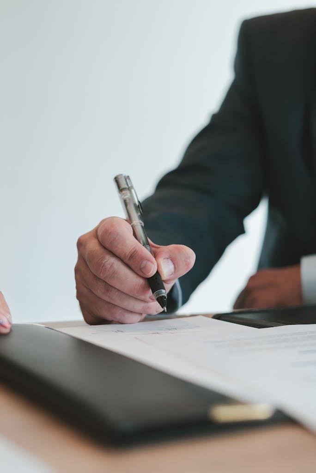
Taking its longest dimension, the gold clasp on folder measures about 5.2 centimeters.
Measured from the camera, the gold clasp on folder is 65.1 centimeters away.
